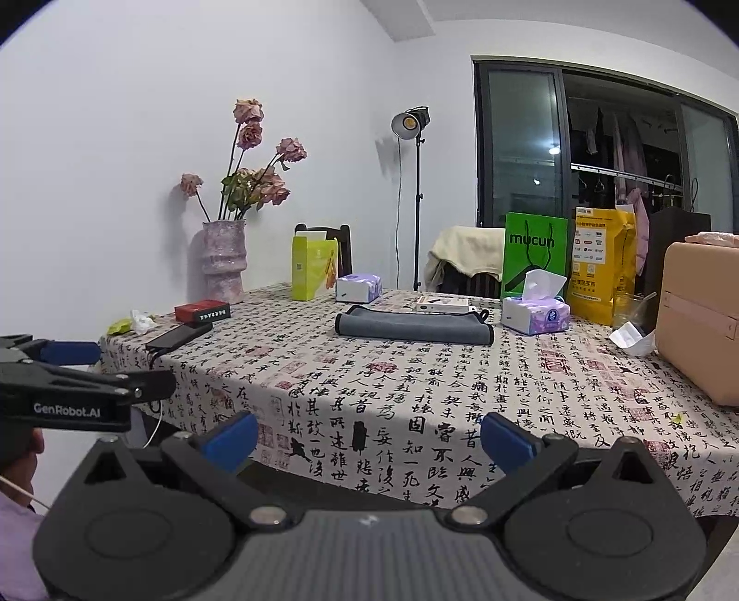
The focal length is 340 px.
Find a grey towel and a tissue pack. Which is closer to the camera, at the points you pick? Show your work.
Grey towel: at (360, 322), depth ≈ 63.9 cm
Tissue pack: at (358, 286), depth ≈ 92.5 cm
Depths: 63.9 < 92.5
Closer to the camera: grey towel
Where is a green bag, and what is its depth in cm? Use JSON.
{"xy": [535, 238], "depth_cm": 82.6}
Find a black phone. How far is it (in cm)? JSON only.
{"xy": [185, 332], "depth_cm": 62.2}
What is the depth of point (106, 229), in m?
0.610
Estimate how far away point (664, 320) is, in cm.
49.2
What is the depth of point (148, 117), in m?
0.628
